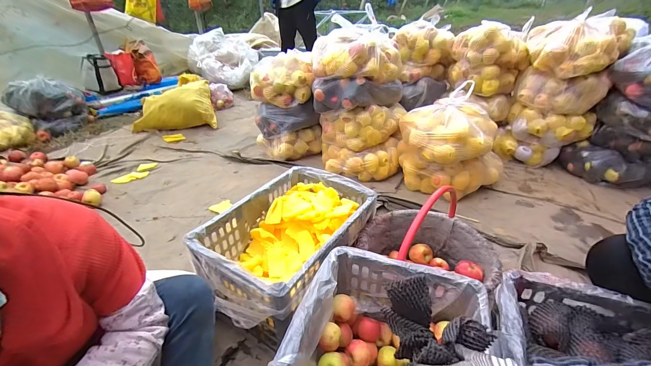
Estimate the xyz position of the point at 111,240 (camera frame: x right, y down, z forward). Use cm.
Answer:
(-34.1, 9.1, 47.1)

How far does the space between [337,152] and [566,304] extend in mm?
1167

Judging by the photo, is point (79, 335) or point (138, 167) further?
point (138, 167)

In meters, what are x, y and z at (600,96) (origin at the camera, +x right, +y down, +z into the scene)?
(1.413, -0.446, 1.522)

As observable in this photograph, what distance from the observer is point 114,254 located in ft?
1.551

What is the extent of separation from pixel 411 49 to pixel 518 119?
0.766 metres

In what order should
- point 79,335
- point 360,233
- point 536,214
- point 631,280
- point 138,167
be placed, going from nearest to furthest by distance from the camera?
point 79,335 → point 631,280 → point 360,233 → point 536,214 → point 138,167

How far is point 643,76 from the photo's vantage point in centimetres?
134.1

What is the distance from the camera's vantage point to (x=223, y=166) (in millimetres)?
1735

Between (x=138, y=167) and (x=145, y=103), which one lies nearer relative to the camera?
(x=138, y=167)

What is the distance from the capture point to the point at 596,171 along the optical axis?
5.171ft

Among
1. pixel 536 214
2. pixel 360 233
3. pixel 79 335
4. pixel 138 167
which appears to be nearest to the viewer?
pixel 79 335

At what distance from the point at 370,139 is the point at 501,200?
704mm

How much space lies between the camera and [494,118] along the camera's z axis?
5.843ft

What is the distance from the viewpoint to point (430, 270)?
27.00 inches

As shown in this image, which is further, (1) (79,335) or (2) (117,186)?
(2) (117,186)

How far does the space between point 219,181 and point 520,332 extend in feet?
4.657

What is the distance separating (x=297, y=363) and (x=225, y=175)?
4.178 ft

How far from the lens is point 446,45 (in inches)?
72.00

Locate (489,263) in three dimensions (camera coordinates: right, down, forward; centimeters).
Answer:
(47.8, 23.5, 86.7)

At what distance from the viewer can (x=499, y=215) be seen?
52.88 inches

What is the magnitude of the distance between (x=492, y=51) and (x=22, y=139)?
10.211ft

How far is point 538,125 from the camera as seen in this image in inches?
64.12
